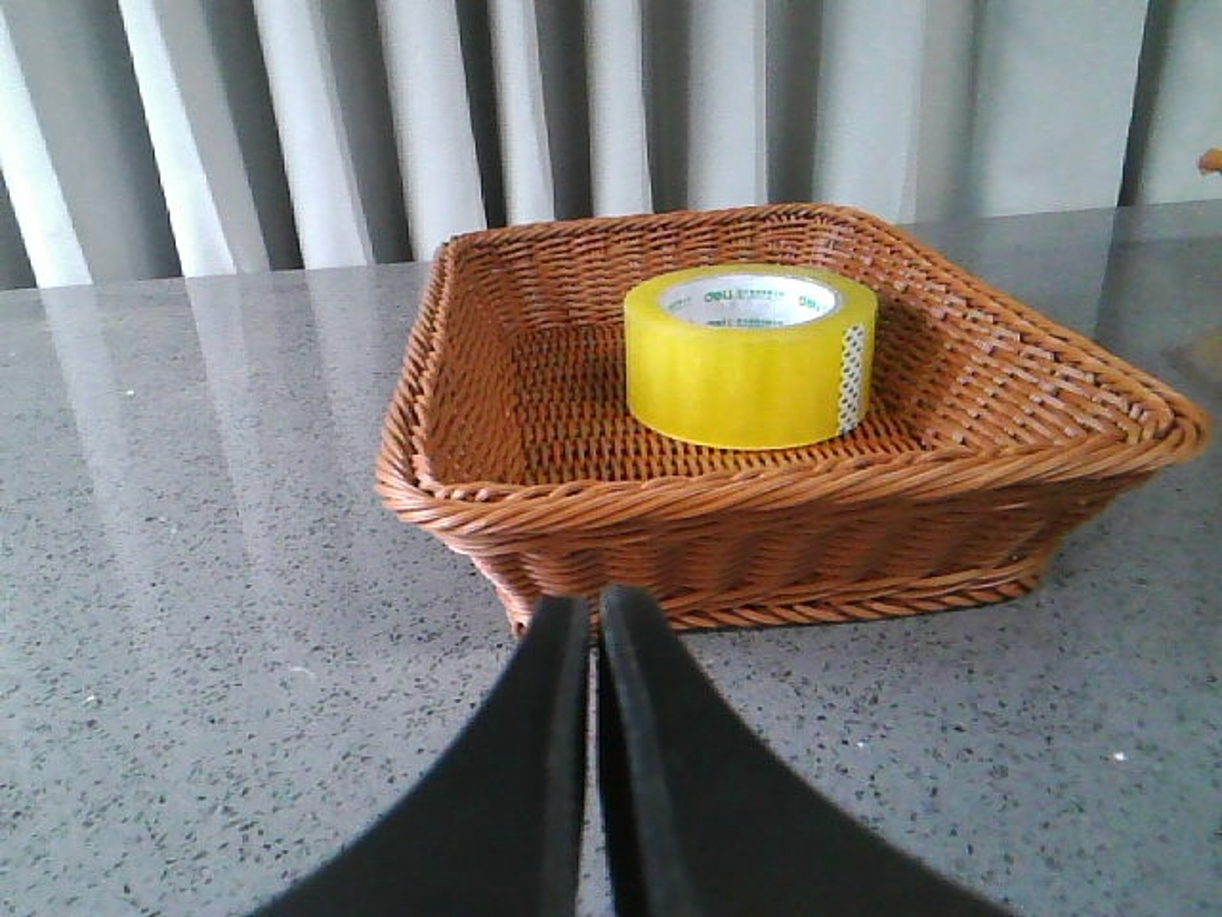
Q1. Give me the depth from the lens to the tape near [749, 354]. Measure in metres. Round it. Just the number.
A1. 0.38

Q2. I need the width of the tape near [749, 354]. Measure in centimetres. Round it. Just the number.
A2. 11

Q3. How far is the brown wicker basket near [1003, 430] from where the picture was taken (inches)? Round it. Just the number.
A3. 14

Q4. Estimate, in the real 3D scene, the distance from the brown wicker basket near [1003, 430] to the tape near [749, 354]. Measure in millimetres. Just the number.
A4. 99

